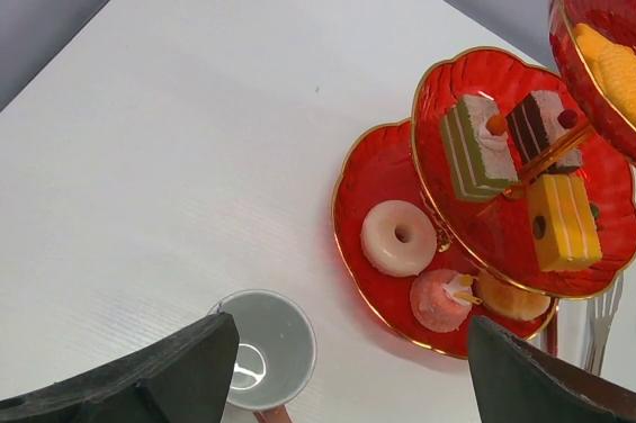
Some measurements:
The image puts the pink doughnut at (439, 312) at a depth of 372 mm.
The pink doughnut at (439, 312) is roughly 45 mm across.
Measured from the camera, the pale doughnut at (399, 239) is 393 mm away.
